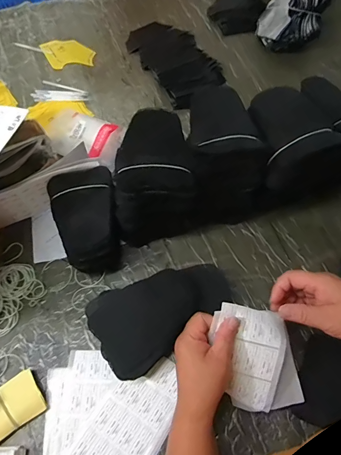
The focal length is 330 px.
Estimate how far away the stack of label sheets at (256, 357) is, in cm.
42.0
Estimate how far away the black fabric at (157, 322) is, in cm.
50.0
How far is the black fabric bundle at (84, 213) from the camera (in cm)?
55.0
